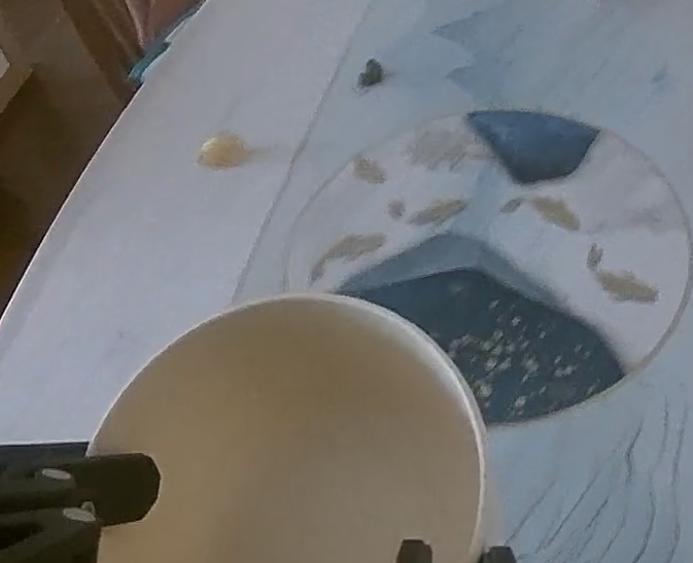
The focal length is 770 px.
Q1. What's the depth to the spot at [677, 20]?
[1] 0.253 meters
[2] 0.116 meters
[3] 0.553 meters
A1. 3

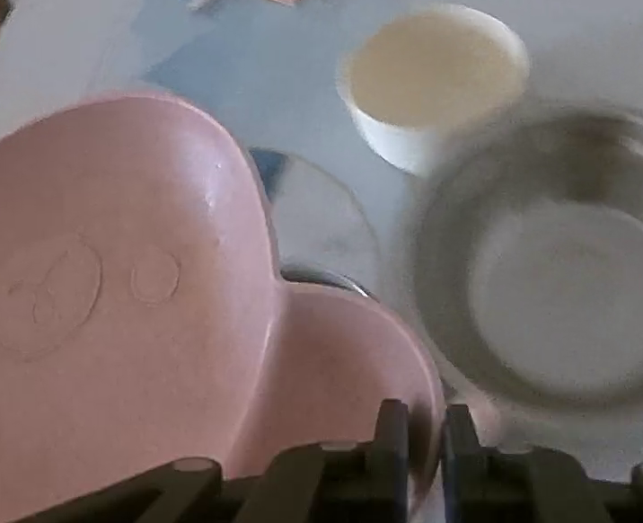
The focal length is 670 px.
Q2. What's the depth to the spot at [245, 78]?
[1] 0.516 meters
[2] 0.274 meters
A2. 1

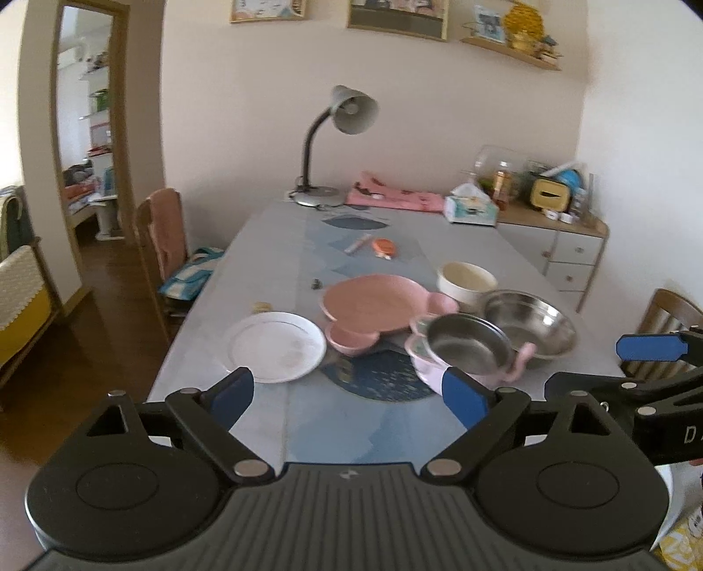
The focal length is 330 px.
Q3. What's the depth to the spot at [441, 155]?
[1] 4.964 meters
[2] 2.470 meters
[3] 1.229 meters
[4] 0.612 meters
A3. 3

